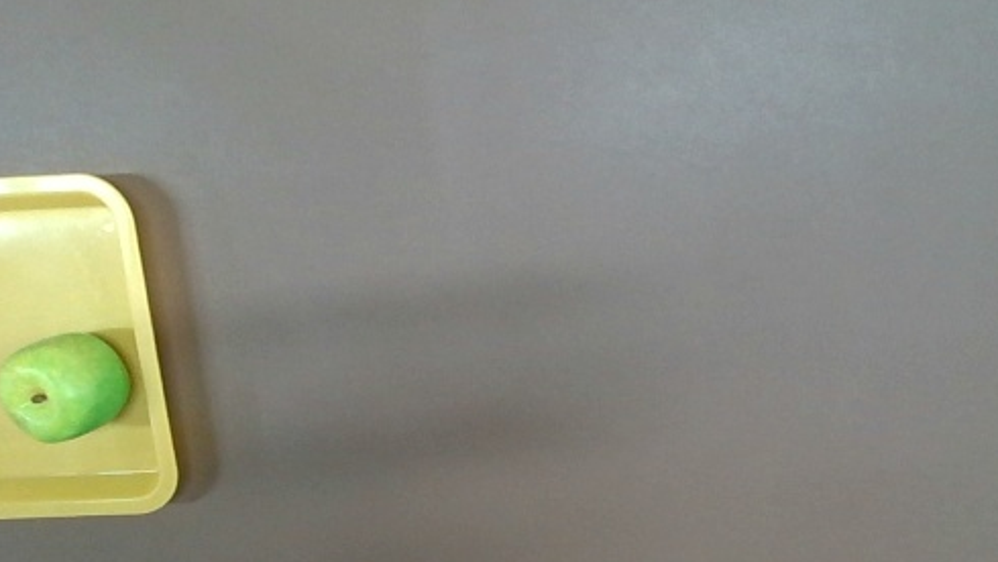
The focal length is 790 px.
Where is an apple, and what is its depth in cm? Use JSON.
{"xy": [62, 389], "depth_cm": 54.8}
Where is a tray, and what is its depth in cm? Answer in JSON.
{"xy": [147, 475], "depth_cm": 62.9}
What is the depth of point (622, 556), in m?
0.642
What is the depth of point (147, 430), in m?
0.626
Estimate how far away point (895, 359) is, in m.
0.595
